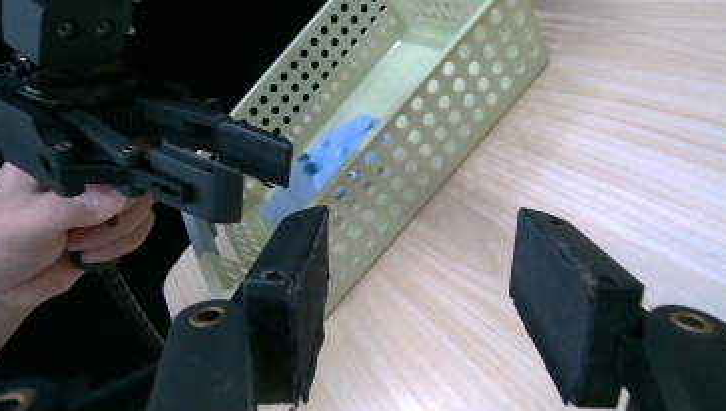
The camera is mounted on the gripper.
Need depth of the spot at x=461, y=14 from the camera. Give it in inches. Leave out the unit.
14.5
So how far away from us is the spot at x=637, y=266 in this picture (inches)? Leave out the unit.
8.3
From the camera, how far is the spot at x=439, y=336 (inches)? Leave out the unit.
10.3
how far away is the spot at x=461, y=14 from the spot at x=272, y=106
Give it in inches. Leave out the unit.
7.8
